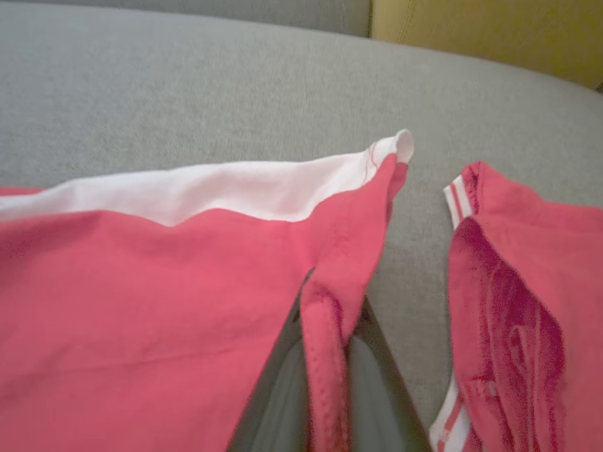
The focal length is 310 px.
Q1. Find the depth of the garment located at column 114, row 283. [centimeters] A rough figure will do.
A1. Around 16 centimeters.

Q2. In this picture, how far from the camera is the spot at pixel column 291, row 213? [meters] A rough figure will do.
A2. I'd estimate 0.18 meters.

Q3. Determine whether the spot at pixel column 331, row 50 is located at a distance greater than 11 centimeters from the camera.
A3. Yes.

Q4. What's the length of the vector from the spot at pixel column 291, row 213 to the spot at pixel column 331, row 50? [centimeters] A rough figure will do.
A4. I get 16 centimeters.

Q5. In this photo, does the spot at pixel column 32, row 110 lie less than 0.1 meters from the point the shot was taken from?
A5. No.

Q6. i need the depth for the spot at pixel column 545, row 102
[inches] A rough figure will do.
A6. I'd say 11 inches.

